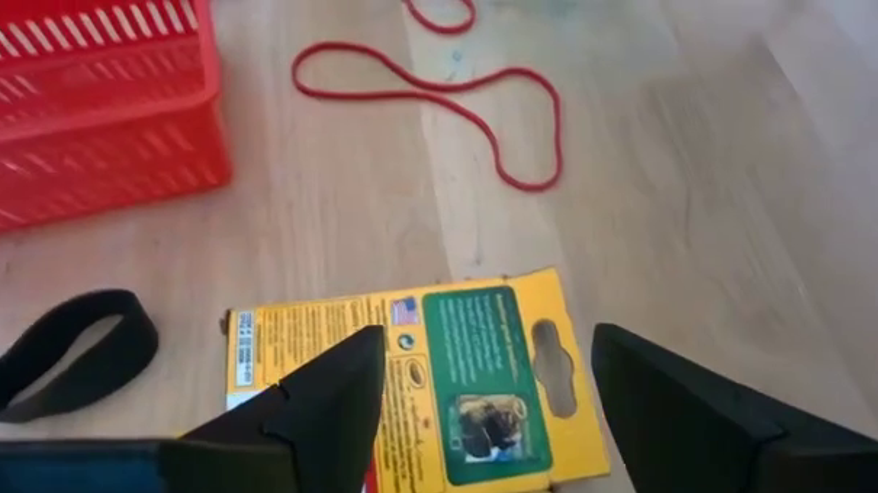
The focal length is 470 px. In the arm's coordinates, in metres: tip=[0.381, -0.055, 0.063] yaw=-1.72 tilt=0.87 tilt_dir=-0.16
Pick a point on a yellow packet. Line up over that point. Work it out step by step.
Yellow packet: pixel (417, 384)
Where the gripper would land: (470, 396)
Gap right in the picture ≈ -0.018 m
Gap up in the picture ≈ 0.003 m
Picture right, in the arm's axes = (cos(yaw), sin(yaw)) = (cos(-1.72), sin(-1.72)) = (-0.149, -0.989)
Picture up, in the arm's axes = (-sin(yaw), cos(yaw)) = (0.989, -0.149)
Move = gap right × picture right + gap up × picture up = -0.018 × (-0.149, -0.989) + 0.003 × (0.989, -0.149) = (0.006, 0.017) m
Target = tip + move = (0.381, -0.055) + (0.006, 0.017) = (0.387, -0.038) m
Distance to move = √(0.006² + 0.017²) = 0.018 m
Lined up already (within 0.02 m)? 0.018 < 0.02, so yes
